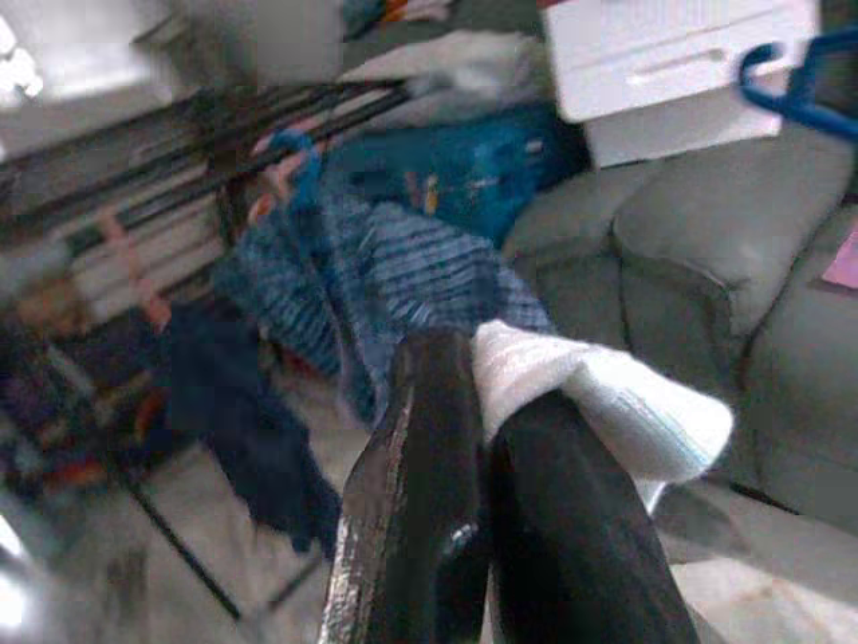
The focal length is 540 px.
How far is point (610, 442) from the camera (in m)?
0.069
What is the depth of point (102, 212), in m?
0.465
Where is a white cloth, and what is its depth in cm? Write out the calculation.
Pixel: (590, 395)
Edge pixels: (475, 360), (711, 465)
Apparent size = √((711 − 475)² + (465 − 360)²) = 258 px
Real size ≈ 3.3 cm
Distance from the camera = focal length × real size ÷ apparent size = 540 × 3.3 ÷ 258 = 6.9 cm
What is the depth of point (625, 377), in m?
0.067
